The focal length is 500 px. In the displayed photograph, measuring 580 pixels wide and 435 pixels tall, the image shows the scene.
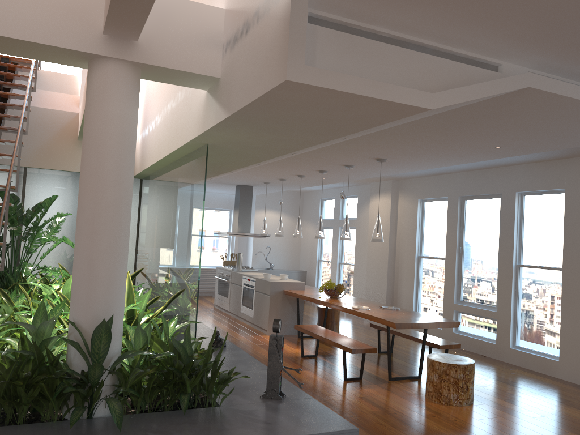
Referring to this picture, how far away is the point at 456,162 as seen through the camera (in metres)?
5.91

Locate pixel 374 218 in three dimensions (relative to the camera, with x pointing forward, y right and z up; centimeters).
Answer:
(974, 163, -2)

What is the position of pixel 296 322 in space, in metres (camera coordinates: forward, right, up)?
(7.97, 0.10, -1.67)

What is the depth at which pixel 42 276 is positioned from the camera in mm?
5991

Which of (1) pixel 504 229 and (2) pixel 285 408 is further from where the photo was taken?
(1) pixel 504 229

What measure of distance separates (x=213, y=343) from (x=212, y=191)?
713cm

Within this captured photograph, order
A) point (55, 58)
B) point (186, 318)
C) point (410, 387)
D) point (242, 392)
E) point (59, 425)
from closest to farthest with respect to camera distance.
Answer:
point (59, 425) < point (55, 58) < point (242, 392) < point (186, 318) < point (410, 387)

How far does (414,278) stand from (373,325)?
2.00 m

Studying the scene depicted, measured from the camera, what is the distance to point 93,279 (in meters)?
3.07

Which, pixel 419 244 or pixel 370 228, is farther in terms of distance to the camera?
pixel 370 228

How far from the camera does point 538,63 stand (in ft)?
10.3

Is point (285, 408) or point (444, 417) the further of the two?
point (444, 417)

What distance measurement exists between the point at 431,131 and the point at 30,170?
5.34m

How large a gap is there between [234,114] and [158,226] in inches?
124

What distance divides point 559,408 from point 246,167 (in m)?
4.27

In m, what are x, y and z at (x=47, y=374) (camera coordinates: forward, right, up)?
(2.99, -1.44, -0.93)

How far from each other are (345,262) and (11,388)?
28.2ft

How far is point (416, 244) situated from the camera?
8.74m

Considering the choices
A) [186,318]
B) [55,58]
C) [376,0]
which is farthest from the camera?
[186,318]

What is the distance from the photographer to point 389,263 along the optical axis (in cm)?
925

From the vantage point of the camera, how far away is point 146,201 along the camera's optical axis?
686 centimetres

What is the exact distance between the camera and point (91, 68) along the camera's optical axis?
316 centimetres

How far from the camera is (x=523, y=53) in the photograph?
3.01 meters
